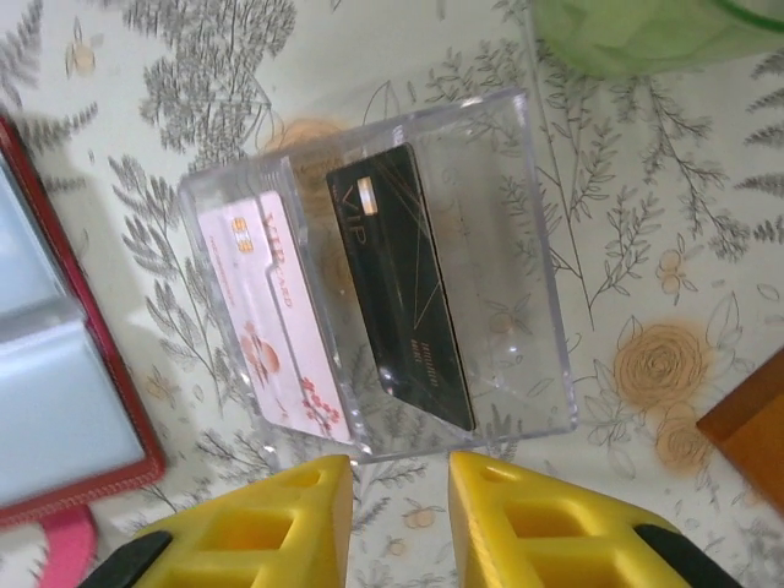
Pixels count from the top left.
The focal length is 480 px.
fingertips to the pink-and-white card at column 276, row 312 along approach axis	77 millimeters
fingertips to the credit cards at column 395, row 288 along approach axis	68 millimeters
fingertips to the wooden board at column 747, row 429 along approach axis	91 millimeters
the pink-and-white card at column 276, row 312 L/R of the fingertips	left
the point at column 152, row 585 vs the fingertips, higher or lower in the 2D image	lower
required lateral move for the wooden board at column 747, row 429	right
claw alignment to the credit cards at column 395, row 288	left: 1 millimeter, up: 9 millimeters
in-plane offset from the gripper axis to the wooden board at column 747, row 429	right: 153 millimeters / down: 69 millimeters
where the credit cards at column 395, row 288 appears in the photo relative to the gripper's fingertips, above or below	above
